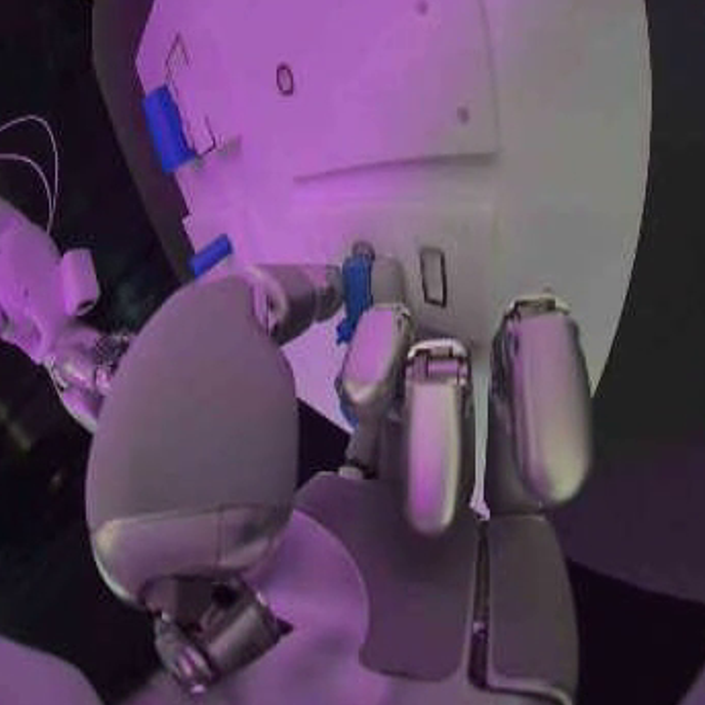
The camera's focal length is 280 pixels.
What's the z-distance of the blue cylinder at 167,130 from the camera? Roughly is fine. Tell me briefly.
The blue cylinder at 167,130 sits 16 centimeters from the camera.
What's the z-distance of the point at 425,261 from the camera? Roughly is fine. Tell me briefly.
The point at 425,261 sits 11 centimeters from the camera.
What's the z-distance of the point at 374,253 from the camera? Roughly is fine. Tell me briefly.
The point at 374,253 sits 13 centimeters from the camera.
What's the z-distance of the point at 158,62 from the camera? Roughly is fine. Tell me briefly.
The point at 158,62 sits 15 centimeters from the camera.
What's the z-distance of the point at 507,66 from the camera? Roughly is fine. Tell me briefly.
The point at 507,66 sits 6 centimeters from the camera.
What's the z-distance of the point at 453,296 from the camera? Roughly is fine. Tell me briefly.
The point at 453,296 sits 11 centimeters from the camera.
